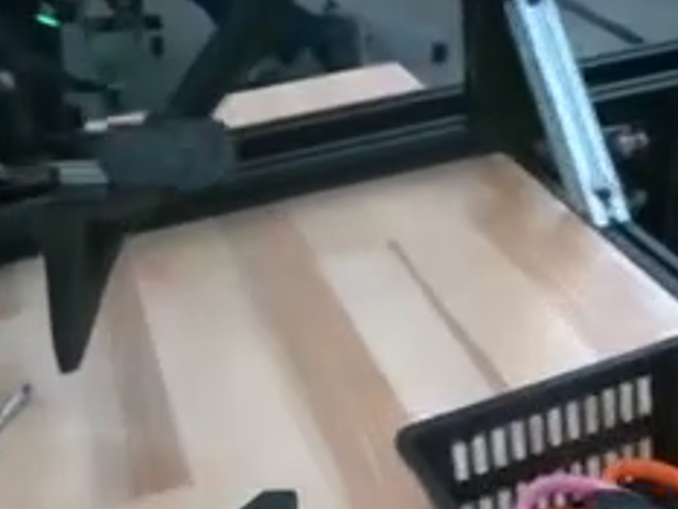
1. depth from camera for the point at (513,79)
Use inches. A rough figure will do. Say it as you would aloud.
Twenty-two inches.
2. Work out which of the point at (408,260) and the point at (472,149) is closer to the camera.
The point at (408,260).
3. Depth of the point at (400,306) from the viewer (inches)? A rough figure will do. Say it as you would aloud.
Seventeen inches.
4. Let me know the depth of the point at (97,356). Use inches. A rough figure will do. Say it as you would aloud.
Seventeen inches.
